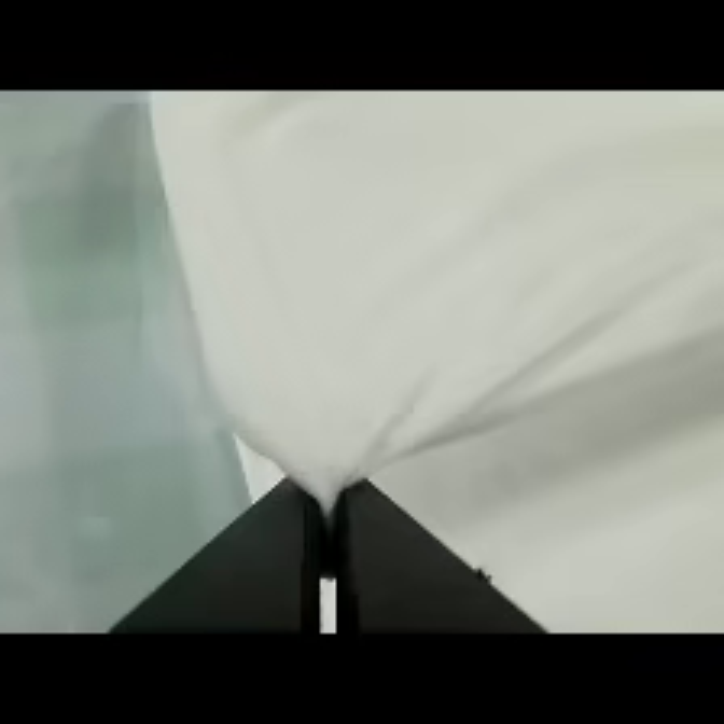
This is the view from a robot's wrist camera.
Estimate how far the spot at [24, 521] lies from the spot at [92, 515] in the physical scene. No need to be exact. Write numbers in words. Two centimetres
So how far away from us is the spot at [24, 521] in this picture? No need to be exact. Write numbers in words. Twenty-three centimetres
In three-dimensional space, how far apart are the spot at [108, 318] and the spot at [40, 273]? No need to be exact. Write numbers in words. Two centimetres
